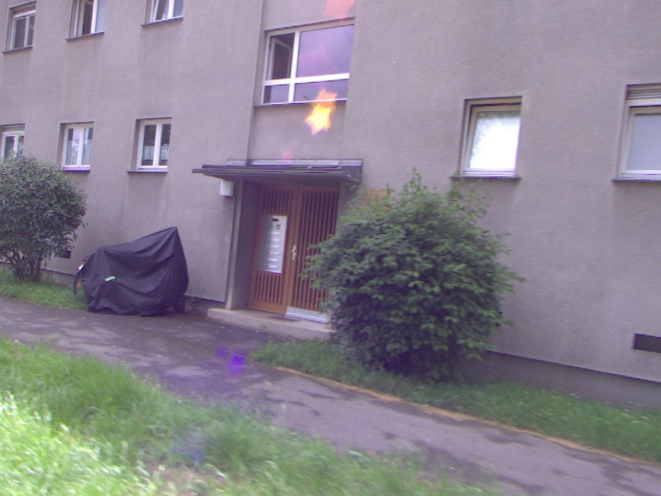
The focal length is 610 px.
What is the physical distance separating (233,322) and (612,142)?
18.9 feet

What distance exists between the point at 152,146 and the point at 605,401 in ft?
29.8

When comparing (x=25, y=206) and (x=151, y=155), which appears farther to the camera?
(x=151, y=155)

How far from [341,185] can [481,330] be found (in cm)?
352

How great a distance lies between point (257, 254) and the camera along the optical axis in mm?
10542

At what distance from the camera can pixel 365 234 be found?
652cm

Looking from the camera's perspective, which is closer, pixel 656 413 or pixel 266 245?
pixel 656 413

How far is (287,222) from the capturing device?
10183mm

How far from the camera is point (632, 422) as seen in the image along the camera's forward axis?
6.05 metres

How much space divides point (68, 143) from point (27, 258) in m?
3.73

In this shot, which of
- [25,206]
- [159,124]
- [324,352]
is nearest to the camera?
[324,352]

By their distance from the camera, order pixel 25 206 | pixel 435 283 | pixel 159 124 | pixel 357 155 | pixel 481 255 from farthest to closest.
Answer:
pixel 159 124 → pixel 25 206 → pixel 357 155 → pixel 481 255 → pixel 435 283

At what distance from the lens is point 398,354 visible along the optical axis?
6.70 m

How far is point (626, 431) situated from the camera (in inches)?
229

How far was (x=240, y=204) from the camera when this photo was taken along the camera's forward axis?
33.7 feet

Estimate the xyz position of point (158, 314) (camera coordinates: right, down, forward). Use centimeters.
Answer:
(-271, 100, 935)

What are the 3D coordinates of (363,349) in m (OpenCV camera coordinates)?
(0.35, 1.10, 6.98)

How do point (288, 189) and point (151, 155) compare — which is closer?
point (288, 189)

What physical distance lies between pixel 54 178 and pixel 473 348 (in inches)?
314

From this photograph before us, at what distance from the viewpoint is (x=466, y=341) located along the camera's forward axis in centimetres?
627

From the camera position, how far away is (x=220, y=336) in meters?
8.45

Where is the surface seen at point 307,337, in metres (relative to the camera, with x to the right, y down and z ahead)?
(-0.35, 1.27, 9.06)

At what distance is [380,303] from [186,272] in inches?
185
